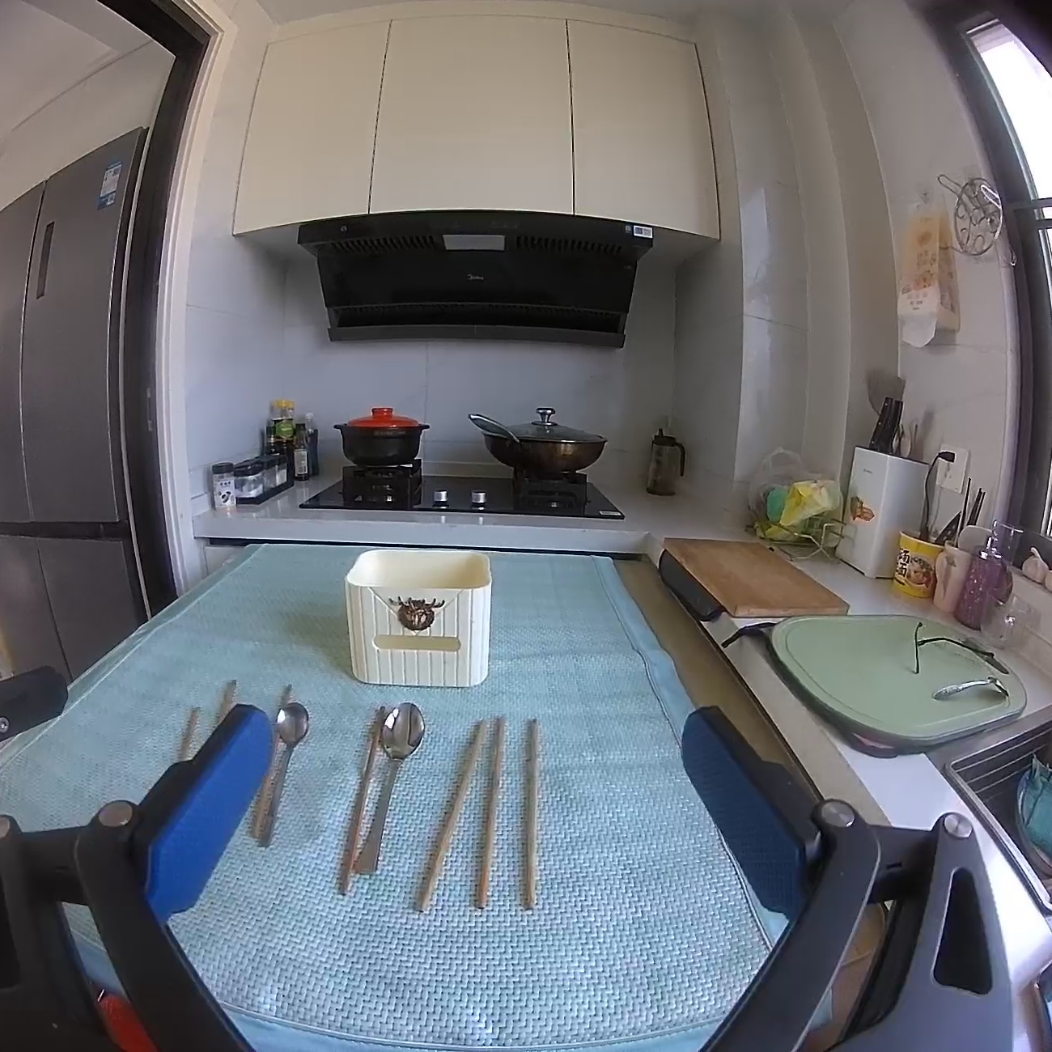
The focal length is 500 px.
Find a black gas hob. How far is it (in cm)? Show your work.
Location: (400, 487)
Edge pixels: (333, 485), (603, 494)
Apparent span = sqrt((603 - 333)^2 + (494 - 485)^2) = 270 px
Real span ≈ 70.8 cm
Distance = focal length * real span / apparent span = 500 * 70.8 / 270 = 131.1 cm
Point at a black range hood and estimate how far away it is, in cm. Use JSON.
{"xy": [400, 275], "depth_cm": 119.0}
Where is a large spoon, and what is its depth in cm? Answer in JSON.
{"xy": [404, 725], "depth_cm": 46.1}
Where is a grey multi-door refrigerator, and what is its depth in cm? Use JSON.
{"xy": [67, 487], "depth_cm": 95.6}
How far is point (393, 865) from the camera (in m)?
0.321
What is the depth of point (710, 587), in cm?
67.1
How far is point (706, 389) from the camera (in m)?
1.156
